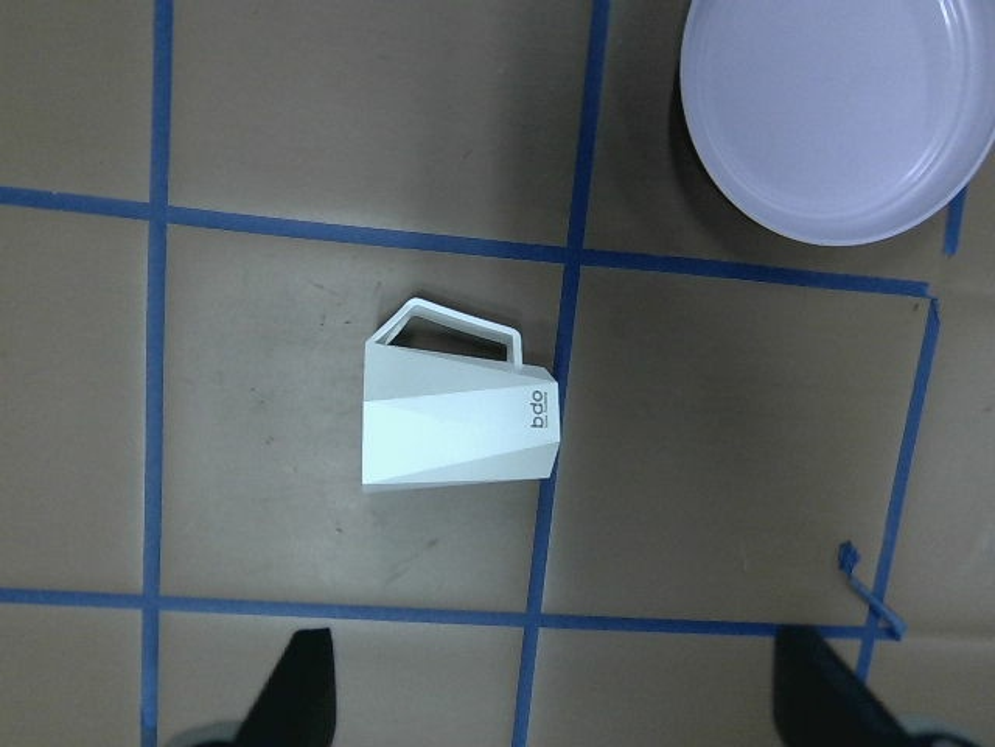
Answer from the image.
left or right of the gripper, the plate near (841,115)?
right

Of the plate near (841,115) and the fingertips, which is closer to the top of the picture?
the plate near (841,115)

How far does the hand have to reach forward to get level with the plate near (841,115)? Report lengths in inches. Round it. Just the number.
11

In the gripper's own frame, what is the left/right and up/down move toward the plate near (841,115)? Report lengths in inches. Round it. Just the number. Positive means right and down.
[8, -7]

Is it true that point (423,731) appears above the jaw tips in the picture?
no

